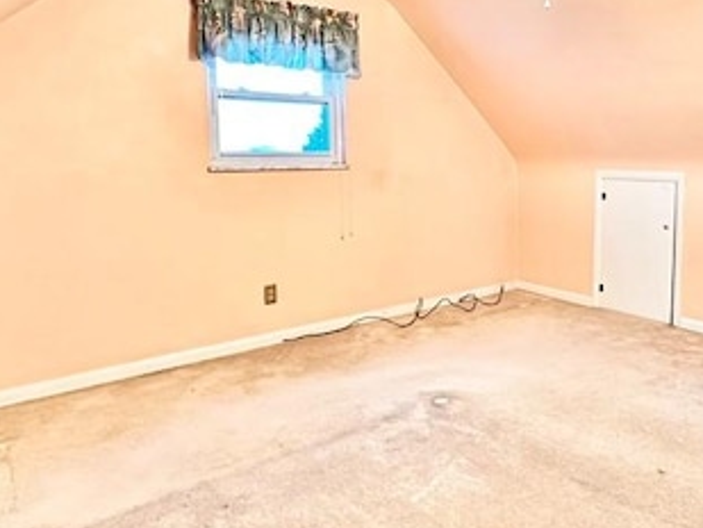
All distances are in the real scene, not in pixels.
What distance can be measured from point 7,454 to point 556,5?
10.9ft

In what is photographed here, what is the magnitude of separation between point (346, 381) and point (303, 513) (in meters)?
1.17

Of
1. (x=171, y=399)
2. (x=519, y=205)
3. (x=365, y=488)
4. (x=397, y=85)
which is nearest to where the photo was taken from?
(x=365, y=488)

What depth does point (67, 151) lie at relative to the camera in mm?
3296

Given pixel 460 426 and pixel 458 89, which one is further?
pixel 458 89

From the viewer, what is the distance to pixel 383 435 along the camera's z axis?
2678 mm

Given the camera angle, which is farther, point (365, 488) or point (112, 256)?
point (112, 256)

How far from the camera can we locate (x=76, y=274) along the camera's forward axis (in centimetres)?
341

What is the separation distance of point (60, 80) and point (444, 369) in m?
2.41

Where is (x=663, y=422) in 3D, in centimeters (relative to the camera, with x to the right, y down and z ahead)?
(139, 70, 254)

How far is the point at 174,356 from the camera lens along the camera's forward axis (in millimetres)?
3716

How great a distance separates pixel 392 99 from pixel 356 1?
2.23 feet

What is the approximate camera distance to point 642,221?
4004 millimetres

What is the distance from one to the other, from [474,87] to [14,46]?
2.76 metres

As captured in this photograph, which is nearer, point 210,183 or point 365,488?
point 365,488

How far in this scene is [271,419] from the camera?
292cm

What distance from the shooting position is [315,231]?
160 inches

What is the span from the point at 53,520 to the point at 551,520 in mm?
1632

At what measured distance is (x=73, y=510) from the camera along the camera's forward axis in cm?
235

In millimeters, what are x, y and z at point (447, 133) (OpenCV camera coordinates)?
(746, -997, 4479)

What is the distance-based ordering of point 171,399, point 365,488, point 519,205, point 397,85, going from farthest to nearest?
point 519,205
point 397,85
point 171,399
point 365,488

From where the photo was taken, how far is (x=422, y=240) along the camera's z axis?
4.53 metres

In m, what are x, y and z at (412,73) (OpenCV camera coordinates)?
(0.46, -1.36, 4.24)
